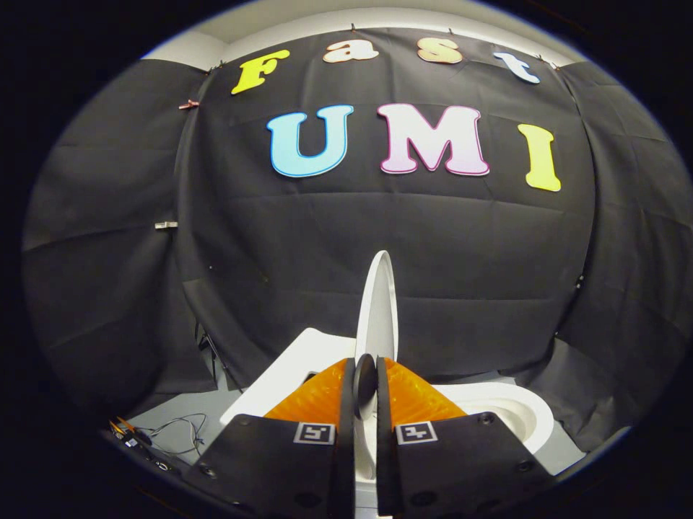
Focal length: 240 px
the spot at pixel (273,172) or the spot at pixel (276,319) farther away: the spot at pixel (276,319)
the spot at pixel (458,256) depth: 69.5 centimeters
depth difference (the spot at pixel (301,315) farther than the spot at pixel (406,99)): 26.4 centimeters
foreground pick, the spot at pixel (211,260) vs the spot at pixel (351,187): the spot at pixel (351,187)
